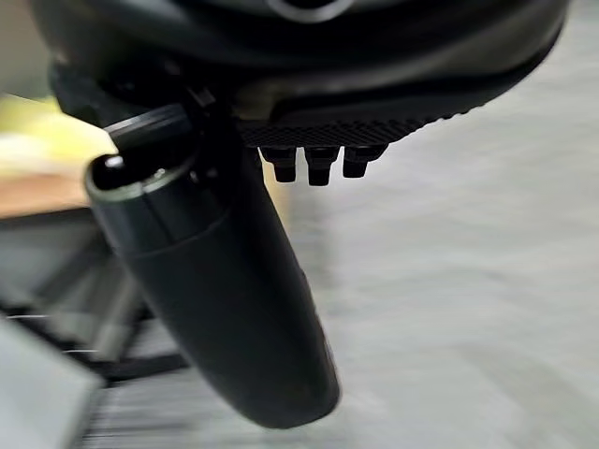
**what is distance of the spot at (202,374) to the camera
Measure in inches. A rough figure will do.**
Its depth is about 3 in.

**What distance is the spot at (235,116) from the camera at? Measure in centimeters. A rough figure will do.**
Approximately 6 cm.

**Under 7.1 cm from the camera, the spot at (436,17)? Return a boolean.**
true

